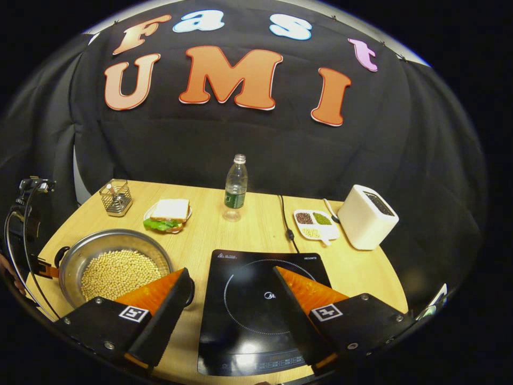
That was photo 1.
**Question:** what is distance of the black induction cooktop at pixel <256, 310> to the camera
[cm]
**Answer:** Around 24.2cm.

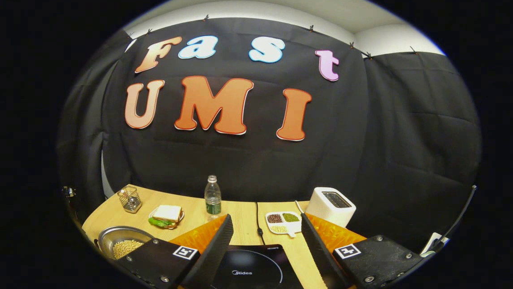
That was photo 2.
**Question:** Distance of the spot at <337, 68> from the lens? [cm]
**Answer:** Around 67.0cm.

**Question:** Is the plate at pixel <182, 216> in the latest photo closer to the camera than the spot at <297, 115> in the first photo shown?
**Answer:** Yes.

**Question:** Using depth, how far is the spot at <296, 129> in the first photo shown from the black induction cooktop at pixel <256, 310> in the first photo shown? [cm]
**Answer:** Around 64.5cm.

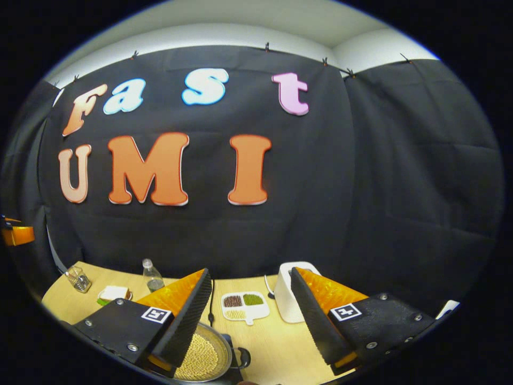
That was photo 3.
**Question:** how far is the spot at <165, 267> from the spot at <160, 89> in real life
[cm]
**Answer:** Around 85.7cm.

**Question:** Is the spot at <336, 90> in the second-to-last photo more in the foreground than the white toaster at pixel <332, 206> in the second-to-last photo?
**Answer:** No.

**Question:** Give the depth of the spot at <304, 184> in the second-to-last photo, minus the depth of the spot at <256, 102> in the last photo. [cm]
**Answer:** 15.0cm.

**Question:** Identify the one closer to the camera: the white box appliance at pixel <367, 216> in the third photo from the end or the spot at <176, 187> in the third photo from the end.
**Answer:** The white box appliance at pixel <367, 216> in the third photo from the end.

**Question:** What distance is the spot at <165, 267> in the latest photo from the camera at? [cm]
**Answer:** Around 61.1cm.

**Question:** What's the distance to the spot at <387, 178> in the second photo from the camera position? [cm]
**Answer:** Around 56.6cm.

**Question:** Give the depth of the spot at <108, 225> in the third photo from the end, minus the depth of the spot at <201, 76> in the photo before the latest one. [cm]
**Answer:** -19.9cm.

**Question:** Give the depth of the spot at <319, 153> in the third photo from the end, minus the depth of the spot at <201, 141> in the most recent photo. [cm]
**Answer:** 9.5cm.

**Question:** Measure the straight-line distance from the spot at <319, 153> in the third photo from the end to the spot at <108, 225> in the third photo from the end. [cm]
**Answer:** Around 84.0cm.

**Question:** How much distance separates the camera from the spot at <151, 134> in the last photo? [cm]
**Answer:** Around 52.3cm.

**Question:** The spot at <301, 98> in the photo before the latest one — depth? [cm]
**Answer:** Around 66.9cm.

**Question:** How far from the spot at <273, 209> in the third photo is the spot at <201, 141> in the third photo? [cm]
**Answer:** Around 41.4cm.

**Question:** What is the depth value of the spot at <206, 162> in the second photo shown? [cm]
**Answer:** Around 65.3cm.

